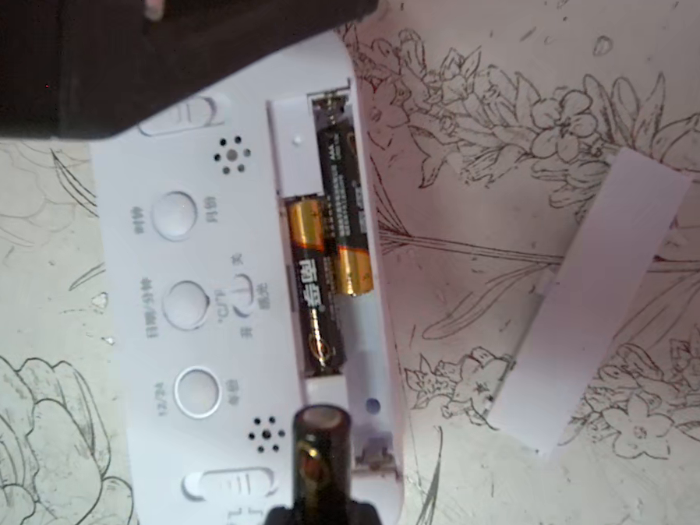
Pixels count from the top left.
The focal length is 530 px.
Prompt: Please work out how wide the white compartment cover is.
Response: 0.026 meters.

Prompt: For my depth test, please say which of the white compartment cover and the alarm is the farther object.
Response: The white compartment cover.

